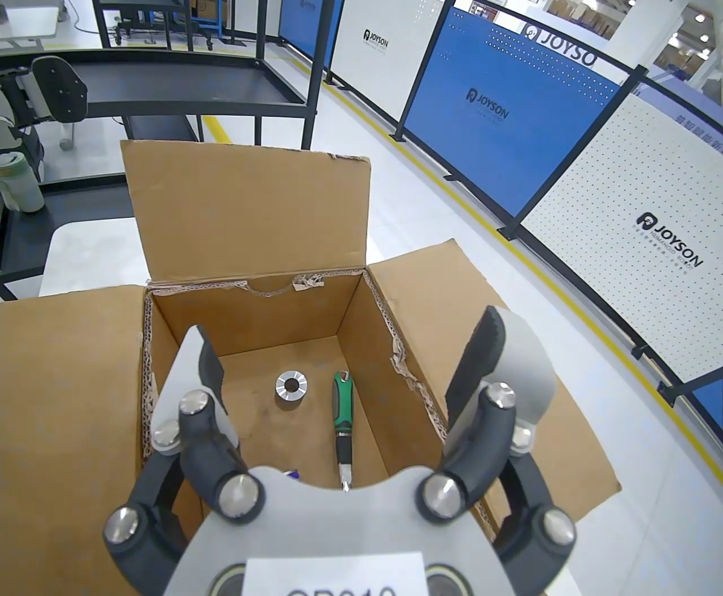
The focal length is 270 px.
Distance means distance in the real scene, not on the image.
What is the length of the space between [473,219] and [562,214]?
592mm

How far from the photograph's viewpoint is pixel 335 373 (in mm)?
408

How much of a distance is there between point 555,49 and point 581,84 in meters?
0.287

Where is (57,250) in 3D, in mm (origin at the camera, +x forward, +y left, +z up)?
(408, 464, 81)

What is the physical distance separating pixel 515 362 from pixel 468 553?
4.9 cm

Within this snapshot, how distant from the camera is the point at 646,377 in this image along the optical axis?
5.116 ft

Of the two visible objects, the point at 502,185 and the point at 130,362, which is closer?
the point at 130,362

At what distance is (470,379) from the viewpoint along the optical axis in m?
0.090

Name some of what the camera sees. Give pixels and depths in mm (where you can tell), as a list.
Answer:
- green-handled screwdriver [342,419]: 365 mm
- steel ring [291,386]
- open cardboard box [243,215]: 258 mm

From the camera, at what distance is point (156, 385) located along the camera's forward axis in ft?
0.728

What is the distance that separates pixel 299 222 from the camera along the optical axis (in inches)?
11.14

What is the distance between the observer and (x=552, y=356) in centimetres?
145.1

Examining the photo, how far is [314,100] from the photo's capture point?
63.8 centimetres

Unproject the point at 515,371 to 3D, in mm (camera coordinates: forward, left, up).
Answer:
(80, -48, -21)

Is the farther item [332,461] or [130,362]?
[332,461]

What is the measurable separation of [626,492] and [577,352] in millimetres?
695

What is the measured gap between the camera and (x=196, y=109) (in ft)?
1.720

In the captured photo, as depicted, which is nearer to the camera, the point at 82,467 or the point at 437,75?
the point at 82,467
